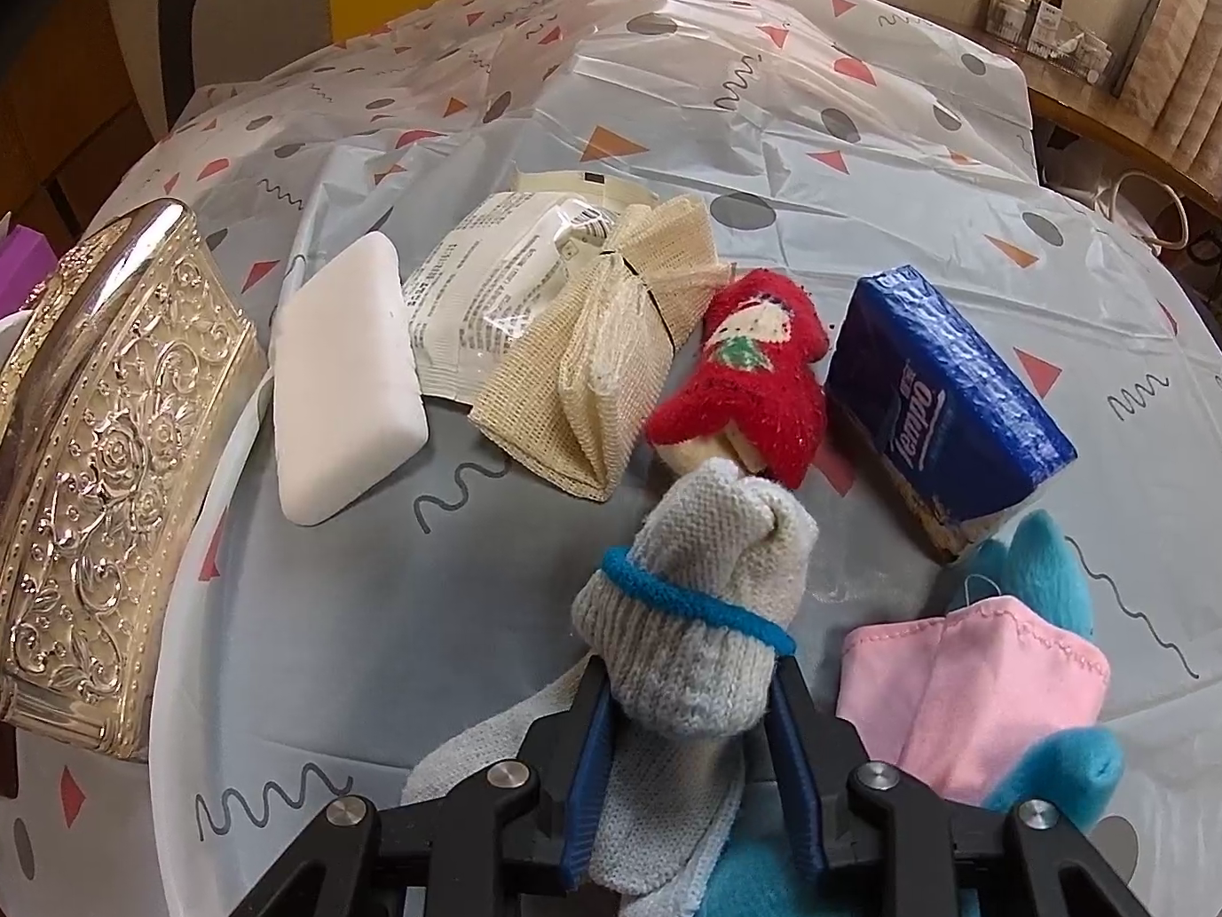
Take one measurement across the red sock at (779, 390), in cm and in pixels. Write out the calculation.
Physical span ≈ 3.6 cm
Endpoints: (701, 352), (824, 412)
Span in pixels = √((824 − 701)² + (412 − 352)²) = 137 px
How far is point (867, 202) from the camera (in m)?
0.238
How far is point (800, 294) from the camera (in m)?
0.158
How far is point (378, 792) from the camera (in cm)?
11.6
